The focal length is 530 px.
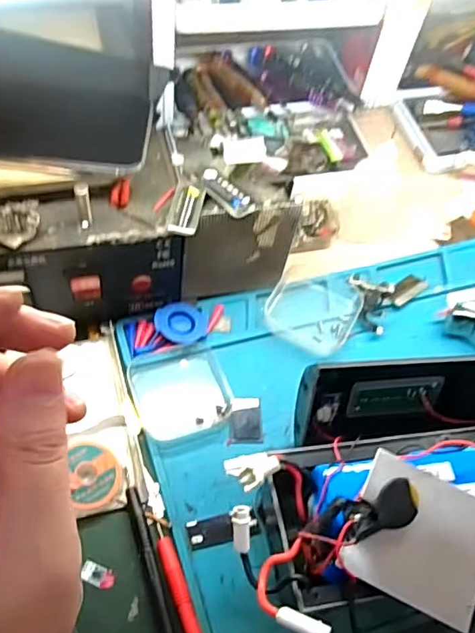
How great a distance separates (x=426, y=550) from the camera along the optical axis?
0.845 ft

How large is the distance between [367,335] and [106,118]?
0.266m

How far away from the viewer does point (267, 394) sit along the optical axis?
14.35 inches

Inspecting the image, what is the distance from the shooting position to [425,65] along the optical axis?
22.41 inches

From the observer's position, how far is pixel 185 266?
0.359 meters

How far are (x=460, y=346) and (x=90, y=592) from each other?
0.310 m

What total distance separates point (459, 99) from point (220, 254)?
0.342 metres

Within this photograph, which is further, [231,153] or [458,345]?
[231,153]

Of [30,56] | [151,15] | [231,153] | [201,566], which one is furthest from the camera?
[231,153]

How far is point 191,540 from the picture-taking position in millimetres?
298

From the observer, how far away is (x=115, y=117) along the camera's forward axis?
17.27 inches

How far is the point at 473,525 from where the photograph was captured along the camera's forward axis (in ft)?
0.870

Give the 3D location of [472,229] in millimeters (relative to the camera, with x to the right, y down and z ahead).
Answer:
(197, -70, 479)

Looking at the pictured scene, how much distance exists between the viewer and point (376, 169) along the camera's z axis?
42.4cm

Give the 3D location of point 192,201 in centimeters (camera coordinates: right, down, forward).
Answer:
(-2.9, -6.8, 33.5)

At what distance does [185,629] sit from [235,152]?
1.299ft

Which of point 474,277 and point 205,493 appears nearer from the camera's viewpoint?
point 205,493

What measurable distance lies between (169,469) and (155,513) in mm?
28

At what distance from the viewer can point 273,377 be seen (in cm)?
37.3

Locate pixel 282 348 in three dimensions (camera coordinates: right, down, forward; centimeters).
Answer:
(3.1, 2.5, 38.4)

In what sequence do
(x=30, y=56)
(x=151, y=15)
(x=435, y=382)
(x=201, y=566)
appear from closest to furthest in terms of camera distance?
(x=201, y=566), (x=435, y=382), (x=30, y=56), (x=151, y=15)

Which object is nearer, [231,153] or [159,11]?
[159,11]

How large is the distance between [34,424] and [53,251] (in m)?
0.184
